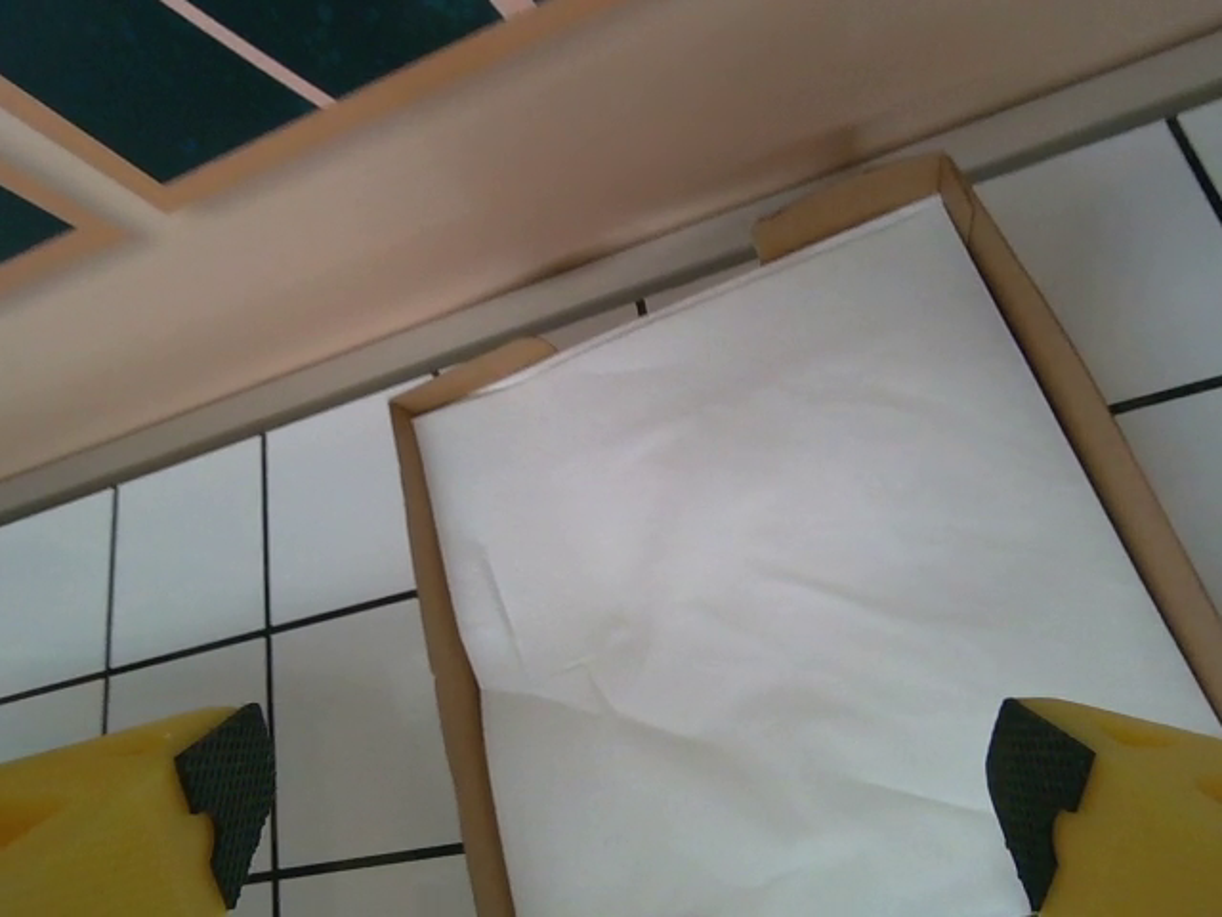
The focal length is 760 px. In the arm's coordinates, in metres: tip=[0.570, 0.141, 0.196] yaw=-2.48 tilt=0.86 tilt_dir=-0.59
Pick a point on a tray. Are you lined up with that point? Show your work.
Tray: pixel (443, 633)
Where the gripper would land if lowered straight down: (793, 737)
Error right in the picture ≈ -0.112 m
Error up in the picture ≈ 0.035 m
Picture right, in the arm's axes = (cos(yaw), sin(yaw)) = (cos(-2.48), sin(-2.48)) = (-0.789, -0.614)
Picture up, in the arm's axes = (-sin(yaw), cos(yaw)) = (0.614, -0.789)
Move = error right × picture right + error up × picture up = -0.112 × (-0.789, -0.614) + 0.035 × (0.614, -0.789) = (0.110, 0.041) m
Target = tip + move = (0.570, 0.141) + (0.110, 0.041) = (0.680, 0.182) m
Length of the move = √(0.110² + 0.041²) = 0.117 m
Lined up (within 0.02 m)? 0.117 ≥ 0.02, so no
